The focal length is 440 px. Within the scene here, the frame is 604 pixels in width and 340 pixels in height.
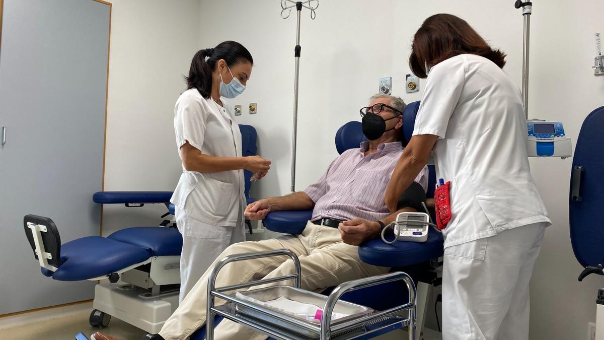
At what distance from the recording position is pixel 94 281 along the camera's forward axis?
10.5 ft

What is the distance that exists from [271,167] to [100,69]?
142 centimetres

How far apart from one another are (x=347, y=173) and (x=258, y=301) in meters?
1.06

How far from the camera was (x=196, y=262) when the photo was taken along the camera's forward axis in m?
2.04

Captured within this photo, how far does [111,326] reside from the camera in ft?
9.04

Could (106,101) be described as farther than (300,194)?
Yes

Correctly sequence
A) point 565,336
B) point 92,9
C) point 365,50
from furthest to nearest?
point 92,9 > point 365,50 > point 565,336

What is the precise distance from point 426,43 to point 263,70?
1.97 meters

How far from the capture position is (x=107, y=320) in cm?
274

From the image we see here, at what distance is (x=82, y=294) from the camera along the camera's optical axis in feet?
10.2

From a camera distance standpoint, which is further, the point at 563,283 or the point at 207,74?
the point at 207,74

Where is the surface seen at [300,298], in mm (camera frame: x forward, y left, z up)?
(1289, 4, -374)

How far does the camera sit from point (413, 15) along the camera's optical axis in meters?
2.38

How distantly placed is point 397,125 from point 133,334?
195 cm

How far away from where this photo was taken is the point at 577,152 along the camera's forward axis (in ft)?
5.05

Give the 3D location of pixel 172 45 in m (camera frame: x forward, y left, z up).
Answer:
(3.68, 1.08, 1.03)

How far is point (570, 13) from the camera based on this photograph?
1825mm

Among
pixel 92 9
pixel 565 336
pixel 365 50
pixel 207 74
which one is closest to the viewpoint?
pixel 565 336

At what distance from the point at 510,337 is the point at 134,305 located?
192 cm

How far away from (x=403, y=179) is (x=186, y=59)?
9.30ft

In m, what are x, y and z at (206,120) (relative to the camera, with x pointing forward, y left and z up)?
(2.13, 0.46, 0.24)

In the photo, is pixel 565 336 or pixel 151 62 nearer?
pixel 565 336

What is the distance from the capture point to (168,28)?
144 inches
